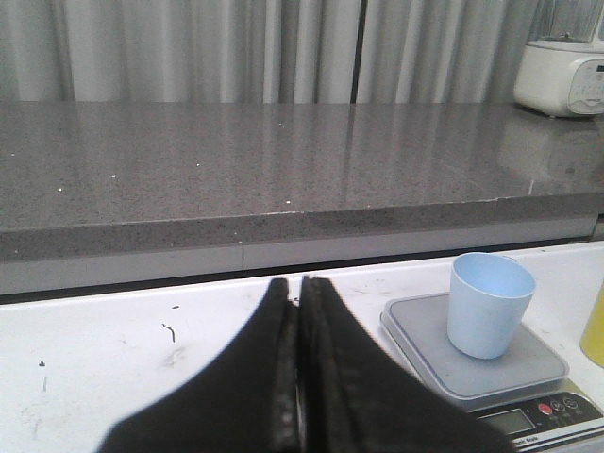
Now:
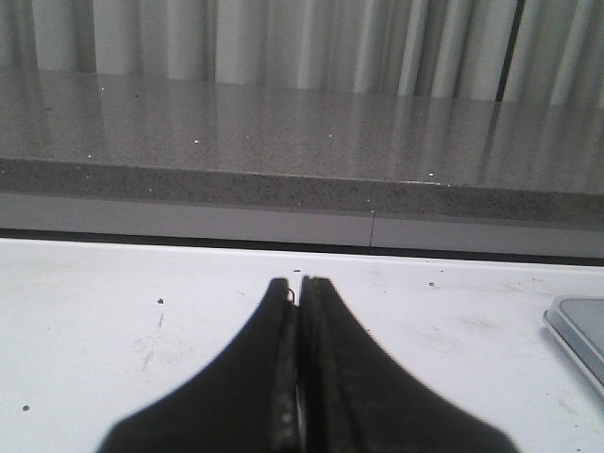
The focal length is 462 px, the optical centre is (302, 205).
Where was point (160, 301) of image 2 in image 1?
[42, 364]
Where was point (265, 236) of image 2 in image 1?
[142, 277]
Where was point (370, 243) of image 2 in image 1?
[242, 267]
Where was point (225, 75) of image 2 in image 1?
[84, 91]
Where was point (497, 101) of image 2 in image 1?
[352, 103]
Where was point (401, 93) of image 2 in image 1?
[266, 101]
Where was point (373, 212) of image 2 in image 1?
[241, 242]
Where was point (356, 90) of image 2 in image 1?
[223, 99]
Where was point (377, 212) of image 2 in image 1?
[244, 242]
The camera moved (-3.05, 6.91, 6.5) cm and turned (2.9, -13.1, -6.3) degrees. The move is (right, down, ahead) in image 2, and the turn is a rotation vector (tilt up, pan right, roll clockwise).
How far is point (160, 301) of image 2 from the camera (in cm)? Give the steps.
Match in image 1: (42, 364)
Lens distortion: small
Corrected for the turn = (42, 364) rotated by (-2.9, 13.1, 6.3) degrees = (149, 352)
Disparity in y = 352 - 301 = 51 px
Pixels from centre = 352 - 205 = 147 px
Depth = (focal length * move down - pixels from centre * move ahead) / disparity = (462 * 6.91 - 147 * 6.5) / 51 = (3192.42 - 955.5) / 51 = 2236.92 / 51 = 43.9 cm
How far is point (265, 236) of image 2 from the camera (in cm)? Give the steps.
Match in image 1: (142, 277)
Lens distortion: small
Corrected for the turn = (142, 277) rotated by (-2.9, 13.1, 6.3) degrees = (245, 285)
Disparity in y = 285 - 236 = 49 px
Pixels from centre = 285 - 205 = 80 px
Depth = (focal length * move down - pixels from centre * move ahead) / disparity = (462 * 6.91 - 80 * 6.5) / 49 = (3192.42 - 520) / 49 = 2672.42 / 49 = 54.5 cm
